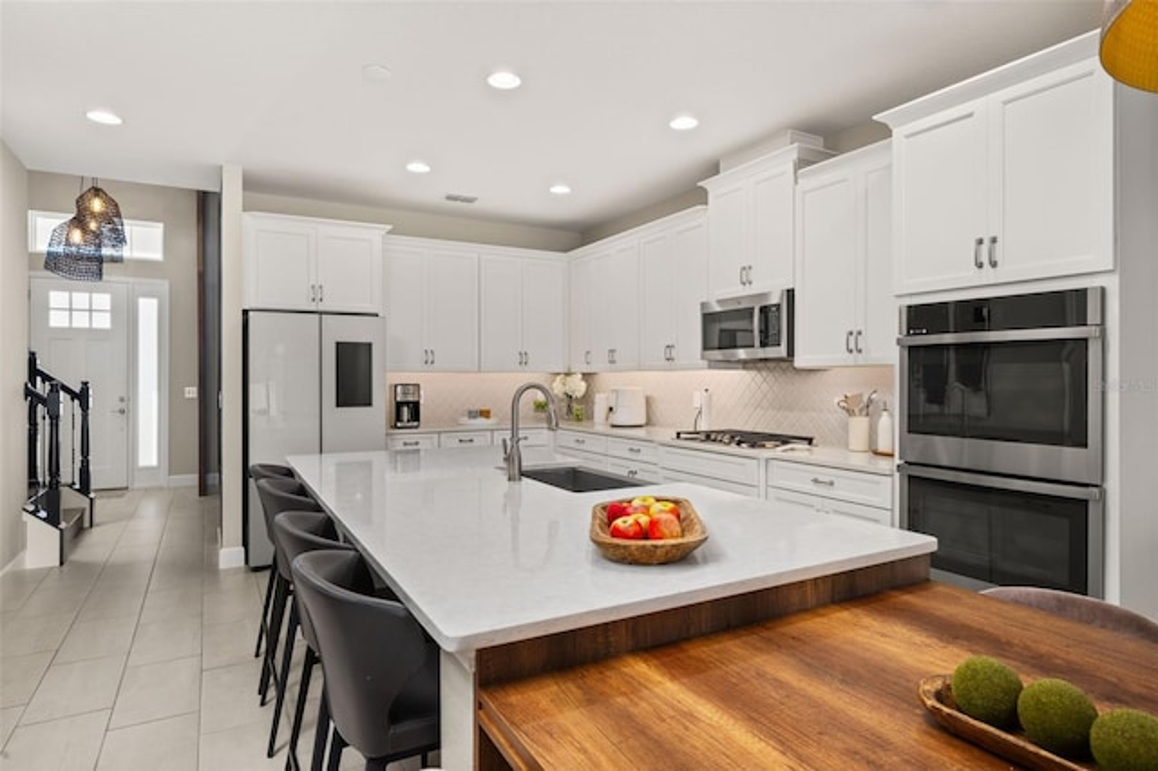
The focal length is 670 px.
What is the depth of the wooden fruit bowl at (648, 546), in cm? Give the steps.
Edges: (589, 535), (708, 530)
Physical size ≈ 26.6 cm
Size in the image = √((708 - 589)² + (535 - 530)²) = 119 px
Depth = focal length × physical size / size in the image = 670 × 26.6 / 119 = 149.8 cm
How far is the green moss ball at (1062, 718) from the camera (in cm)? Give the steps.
Edges: (1061, 679), (1061, 757)
Physical size ≈ 10.0 cm
Size in the image = 757 - 679 = 78 px
Depth = focal length × physical size / size in the image = 670 × 10.0 / 78 = 85.9 cm
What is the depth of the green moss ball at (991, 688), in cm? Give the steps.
Edges: (987, 656), (987, 724)
Physical size ≈ 9.6 cm
Size in the image = 724 - 656 = 68 px
Depth = focal length × physical size / size in the image = 670 × 9.6 / 68 = 94.6 cm
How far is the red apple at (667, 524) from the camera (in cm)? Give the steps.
Edges: (647, 528), (682, 528)
Physical size ≈ 8.0 cm
Size in the image = 682 - 647 = 35 px
Depth = focal length × physical size / size in the image = 670 × 8.0 / 35 = 153.1 cm
